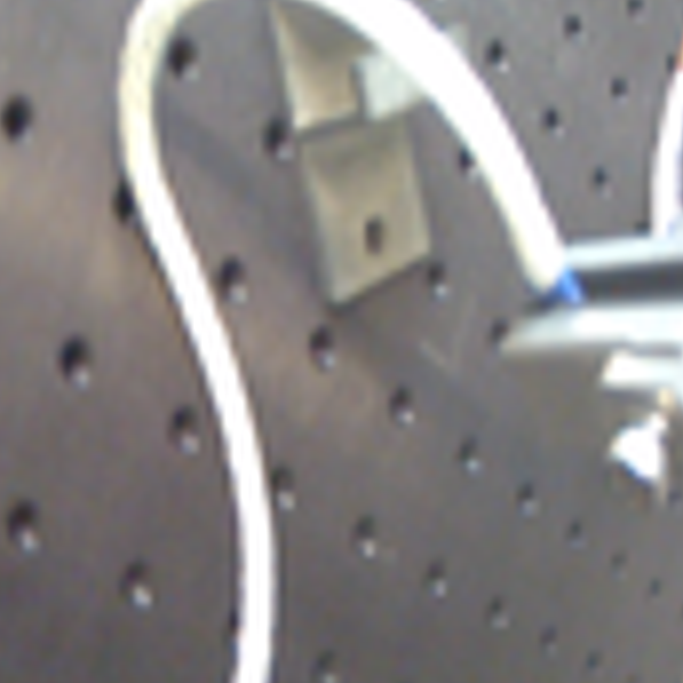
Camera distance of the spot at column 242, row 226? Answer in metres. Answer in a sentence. Seen from the camera, the spot at column 242, row 226 lies at a depth of 0.162 metres.
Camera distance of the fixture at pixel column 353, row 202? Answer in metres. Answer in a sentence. Seen from the camera, the fixture at pixel column 353, row 202 lies at a depth of 0.174 metres.
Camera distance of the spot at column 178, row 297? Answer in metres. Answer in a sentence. Seen from the camera, the spot at column 178, row 297 lies at a depth of 0.154 metres.
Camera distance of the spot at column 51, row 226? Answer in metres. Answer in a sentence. Seen from the camera, the spot at column 51, row 226 lies at a depth of 0.139 metres.
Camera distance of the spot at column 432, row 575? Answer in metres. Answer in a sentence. Seen from the camera, the spot at column 432, row 575 lies at a depth of 0.198 metres.
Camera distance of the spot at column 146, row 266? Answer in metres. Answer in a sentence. Seen from the camera, the spot at column 146, row 266 lies at a depth of 0.150 metres.
